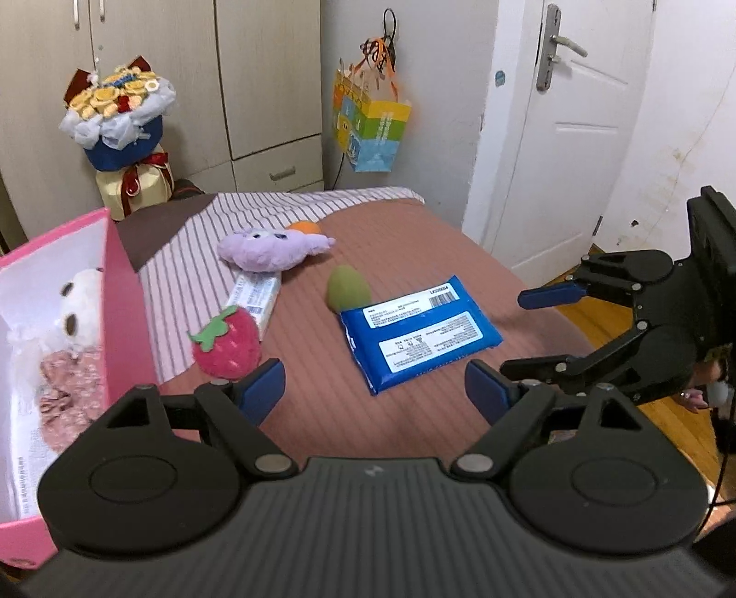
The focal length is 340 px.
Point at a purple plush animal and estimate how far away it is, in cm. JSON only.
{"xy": [256, 250], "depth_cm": 30.5}
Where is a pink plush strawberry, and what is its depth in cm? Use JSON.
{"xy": [226, 349], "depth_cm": 25.1}
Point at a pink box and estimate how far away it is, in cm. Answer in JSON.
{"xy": [123, 322], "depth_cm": 21.7}
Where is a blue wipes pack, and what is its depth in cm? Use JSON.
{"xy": [399, 339], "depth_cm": 29.3}
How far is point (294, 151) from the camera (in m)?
1.135
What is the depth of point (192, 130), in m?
0.838
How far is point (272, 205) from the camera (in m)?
0.536
